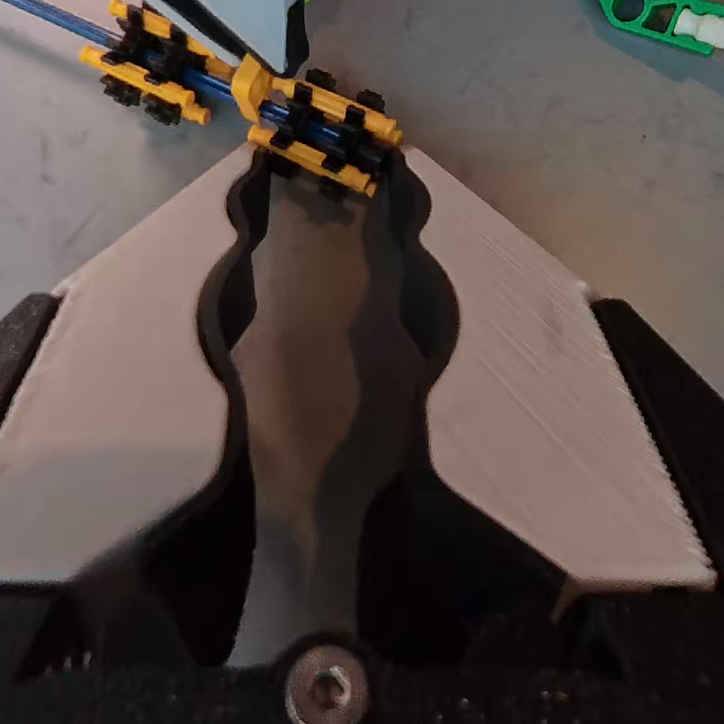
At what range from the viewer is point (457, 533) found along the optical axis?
7.5 centimetres

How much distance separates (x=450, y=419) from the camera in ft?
0.27

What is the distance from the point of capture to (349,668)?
60 millimetres

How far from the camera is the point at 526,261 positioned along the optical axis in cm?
10.2

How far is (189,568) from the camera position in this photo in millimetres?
74
